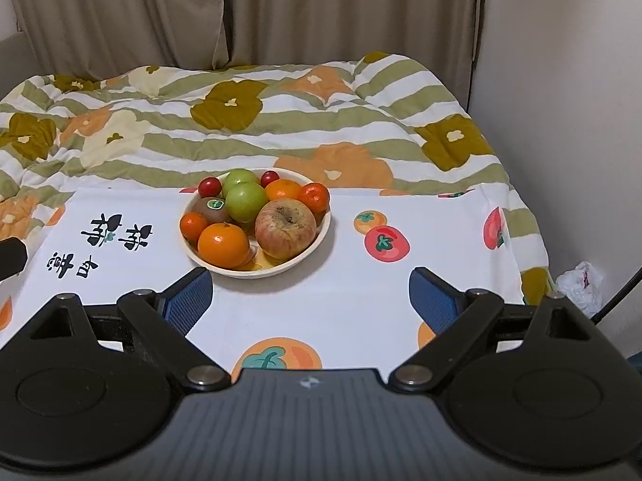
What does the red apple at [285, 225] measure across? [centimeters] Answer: 7.2
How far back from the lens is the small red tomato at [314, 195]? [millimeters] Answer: 443
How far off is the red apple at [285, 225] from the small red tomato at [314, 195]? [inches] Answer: 2.6
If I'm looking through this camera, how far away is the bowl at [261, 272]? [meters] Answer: 0.381
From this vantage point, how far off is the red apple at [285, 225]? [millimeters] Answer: 396
